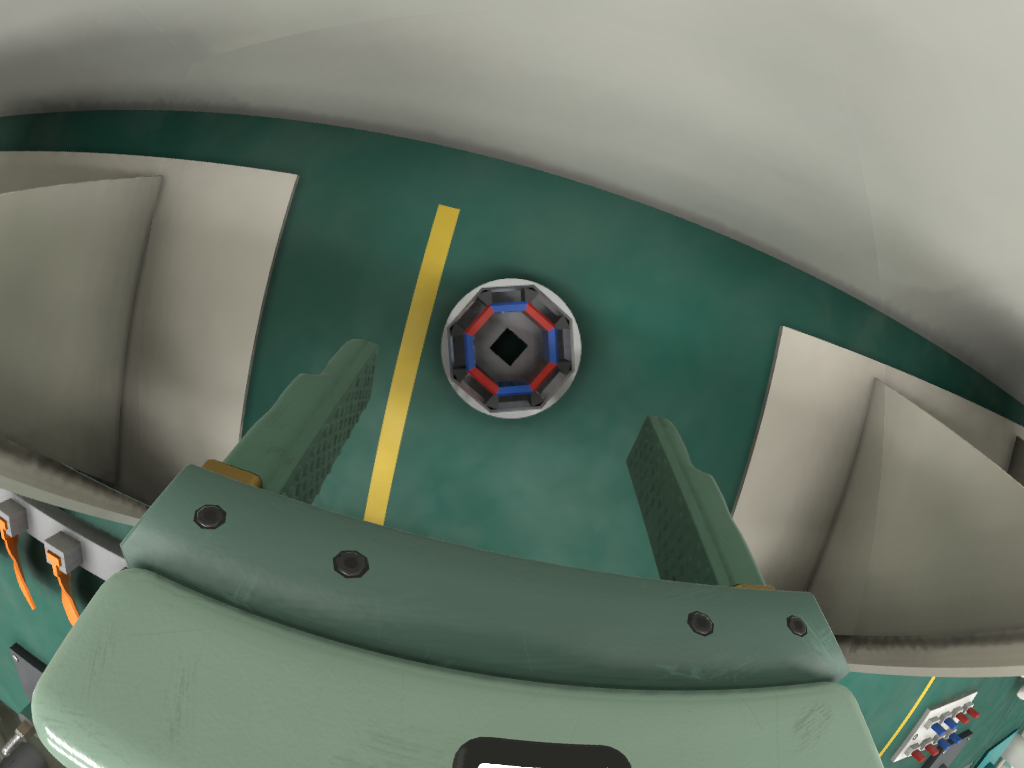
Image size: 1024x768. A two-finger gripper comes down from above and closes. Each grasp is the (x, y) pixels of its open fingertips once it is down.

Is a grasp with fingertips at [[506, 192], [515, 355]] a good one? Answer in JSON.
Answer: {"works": false, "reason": "blocked"}

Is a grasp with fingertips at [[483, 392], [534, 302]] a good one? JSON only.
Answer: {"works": false, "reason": "too_narrow"}

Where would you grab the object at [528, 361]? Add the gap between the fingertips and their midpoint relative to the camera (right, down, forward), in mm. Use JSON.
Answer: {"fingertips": [[465, 425], [552, 269]], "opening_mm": 80, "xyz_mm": [-1, -16, 211]}

